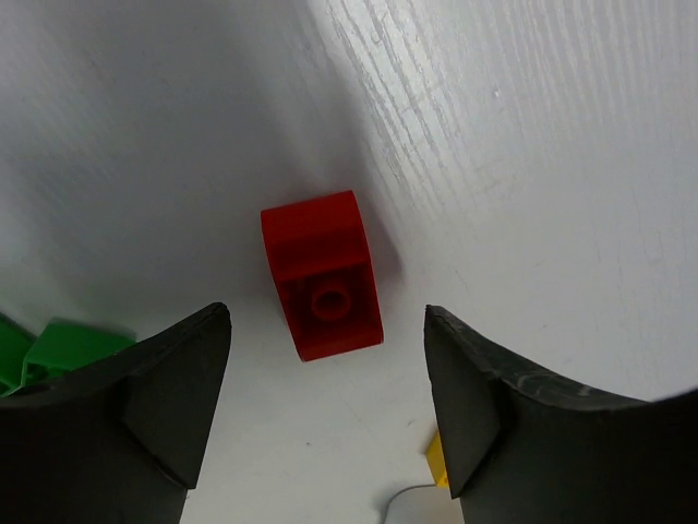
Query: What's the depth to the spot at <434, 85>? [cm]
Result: From the lens, the spot at <434, 85> is about 13.5 cm away.
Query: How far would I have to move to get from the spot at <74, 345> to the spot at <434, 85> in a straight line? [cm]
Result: The spot at <434, 85> lies at a distance from the spot at <74, 345> of about 15.2 cm.
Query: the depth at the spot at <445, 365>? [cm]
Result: In this image, the depth of the spot at <445, 365> is roughly 11.6 cm.
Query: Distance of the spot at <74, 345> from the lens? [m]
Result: The estimated depth of the spot at <74, 345> from the camera is 0.151 m.
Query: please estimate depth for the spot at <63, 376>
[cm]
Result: The spot at <63, 376> lies at roughly 8.4 cm from the camera.
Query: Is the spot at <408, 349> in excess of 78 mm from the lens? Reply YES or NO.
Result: YES
